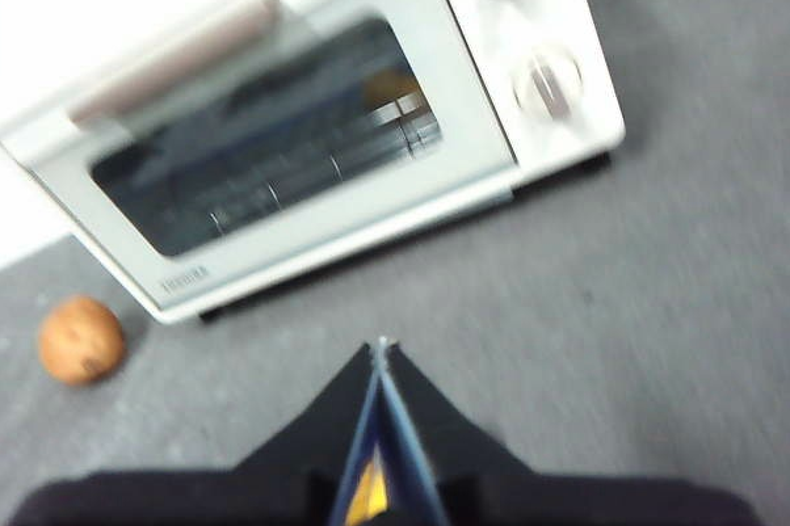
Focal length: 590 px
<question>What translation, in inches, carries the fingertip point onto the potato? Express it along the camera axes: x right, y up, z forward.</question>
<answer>(-9.6, -2.1, 13.5)</answer>
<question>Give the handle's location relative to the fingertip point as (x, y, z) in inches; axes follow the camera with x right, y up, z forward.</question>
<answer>(-4.3, 4.9, 7.2)</answer>
